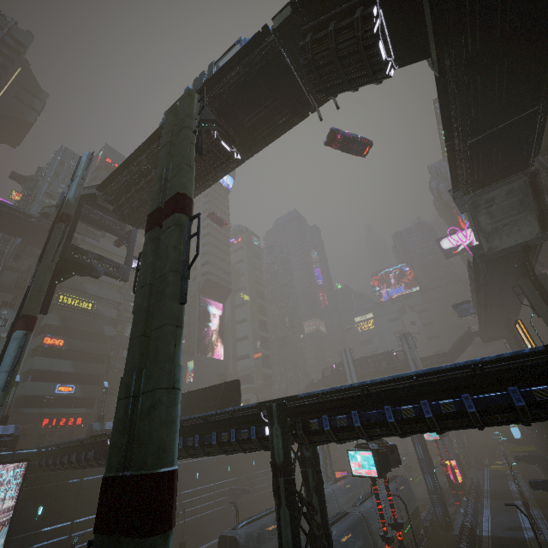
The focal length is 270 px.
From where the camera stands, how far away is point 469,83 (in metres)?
15.1

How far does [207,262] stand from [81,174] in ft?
143

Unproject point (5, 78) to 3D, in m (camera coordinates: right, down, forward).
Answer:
(-50.24, -36.62, 51.28)

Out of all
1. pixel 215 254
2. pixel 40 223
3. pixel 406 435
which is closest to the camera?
pixel 406 435

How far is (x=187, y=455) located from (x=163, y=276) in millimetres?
12383

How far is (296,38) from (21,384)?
152 feet

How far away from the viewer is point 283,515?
1132 cm

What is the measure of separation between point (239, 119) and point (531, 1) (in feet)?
50.3

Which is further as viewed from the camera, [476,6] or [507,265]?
[507,265]

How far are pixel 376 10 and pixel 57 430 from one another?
52.8 metres

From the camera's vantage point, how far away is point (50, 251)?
20609 mm

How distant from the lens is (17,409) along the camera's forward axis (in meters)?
32.0

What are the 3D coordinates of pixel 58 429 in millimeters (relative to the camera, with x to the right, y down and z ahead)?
(-28908, 20862, 36781)

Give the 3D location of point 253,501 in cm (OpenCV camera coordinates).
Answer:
(-315, 3557, 4288)

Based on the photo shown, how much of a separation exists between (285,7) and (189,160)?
11.4 meters

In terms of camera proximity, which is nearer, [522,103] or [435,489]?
[522,103]

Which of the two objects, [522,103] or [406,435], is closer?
[406,435]

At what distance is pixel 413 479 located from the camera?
190 ft

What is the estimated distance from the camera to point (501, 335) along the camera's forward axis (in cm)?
5422

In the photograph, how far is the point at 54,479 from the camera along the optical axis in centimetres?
2531

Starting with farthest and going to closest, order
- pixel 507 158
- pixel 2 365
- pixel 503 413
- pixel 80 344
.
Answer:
1. pixel 80 344
2. pixel 507 158
3. pixel 2 365
4. pixel 503 413

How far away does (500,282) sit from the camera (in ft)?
105

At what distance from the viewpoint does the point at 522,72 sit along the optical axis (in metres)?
14.9
